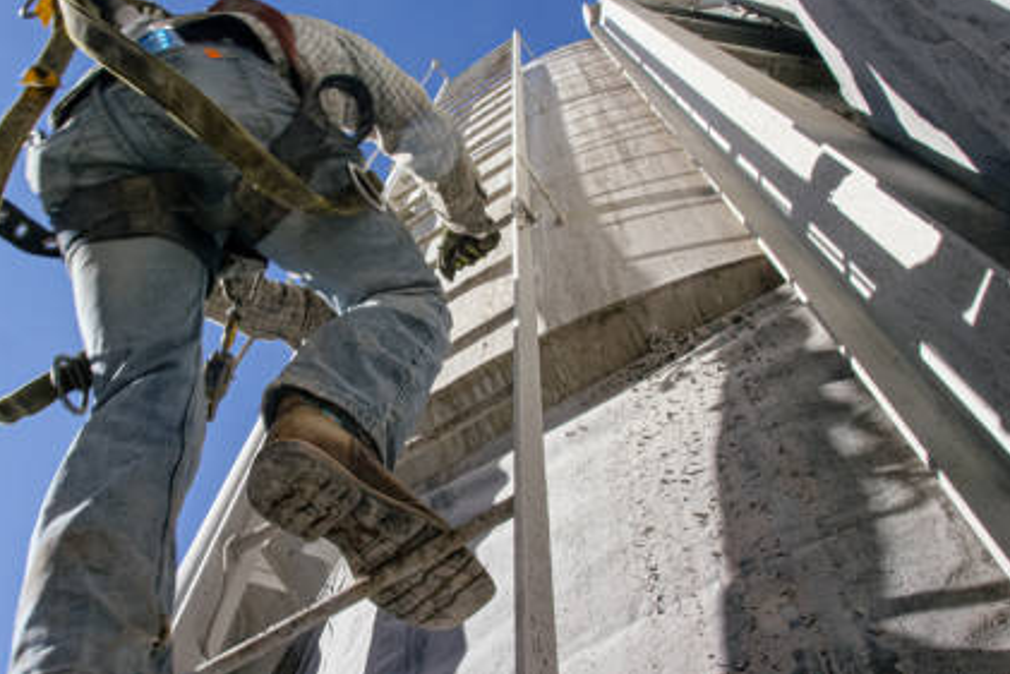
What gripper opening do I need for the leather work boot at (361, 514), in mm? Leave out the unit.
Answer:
93
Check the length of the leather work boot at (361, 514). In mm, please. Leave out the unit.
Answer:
280
